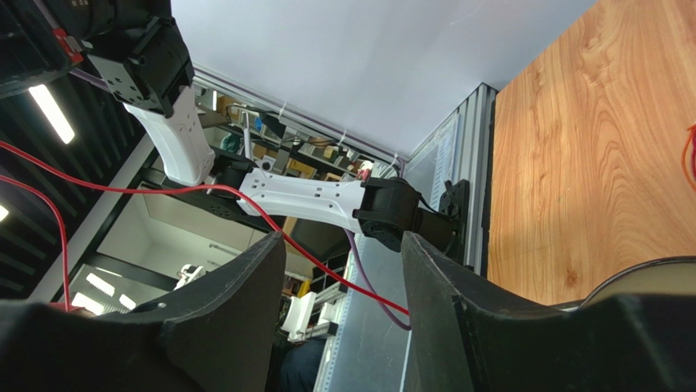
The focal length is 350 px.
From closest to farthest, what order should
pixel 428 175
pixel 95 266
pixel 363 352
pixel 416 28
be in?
pixel 416 28 < pixel 363 352 < pixel 428 175 < pixel 95 266

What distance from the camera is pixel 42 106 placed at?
2.773 meters

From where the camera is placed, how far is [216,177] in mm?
547

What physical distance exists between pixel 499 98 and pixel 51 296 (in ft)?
14.138

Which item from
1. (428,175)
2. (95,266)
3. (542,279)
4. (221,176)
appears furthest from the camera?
(95,266)

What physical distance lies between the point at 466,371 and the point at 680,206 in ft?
0.951

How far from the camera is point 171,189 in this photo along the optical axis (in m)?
0.530

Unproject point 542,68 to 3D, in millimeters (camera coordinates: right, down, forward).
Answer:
(277, -174, 486)

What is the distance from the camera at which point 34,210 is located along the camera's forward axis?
3.111 metres

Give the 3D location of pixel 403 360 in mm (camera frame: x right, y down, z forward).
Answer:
(89, 249, 521)

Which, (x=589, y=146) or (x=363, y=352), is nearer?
(x=589, y=146)

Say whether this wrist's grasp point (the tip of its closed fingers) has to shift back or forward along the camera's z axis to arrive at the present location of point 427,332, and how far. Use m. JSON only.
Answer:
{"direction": "back", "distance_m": 0.056}

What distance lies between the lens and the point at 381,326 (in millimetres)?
639

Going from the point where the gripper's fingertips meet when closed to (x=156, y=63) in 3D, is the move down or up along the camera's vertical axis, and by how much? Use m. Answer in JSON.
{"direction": "up", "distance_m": 0.143}

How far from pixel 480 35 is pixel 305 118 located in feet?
1.397

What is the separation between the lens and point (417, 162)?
2.693ft

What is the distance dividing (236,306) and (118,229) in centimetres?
448.2

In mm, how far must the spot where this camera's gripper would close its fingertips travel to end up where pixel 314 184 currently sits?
374

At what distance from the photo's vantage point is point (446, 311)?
0.075 meters

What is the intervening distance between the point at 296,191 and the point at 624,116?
39.2 centimetres

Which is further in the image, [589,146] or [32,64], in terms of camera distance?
[589,146]

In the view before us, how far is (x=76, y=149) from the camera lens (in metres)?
3.277

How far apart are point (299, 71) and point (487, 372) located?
2.466 feet

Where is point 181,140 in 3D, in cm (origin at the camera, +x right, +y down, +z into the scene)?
(-20.0, -6.6, 43.2)

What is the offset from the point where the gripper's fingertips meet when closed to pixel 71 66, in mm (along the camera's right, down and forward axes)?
(-175, -100, 76)

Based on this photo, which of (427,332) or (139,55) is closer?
(427,332)

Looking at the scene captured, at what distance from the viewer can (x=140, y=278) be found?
3.711m
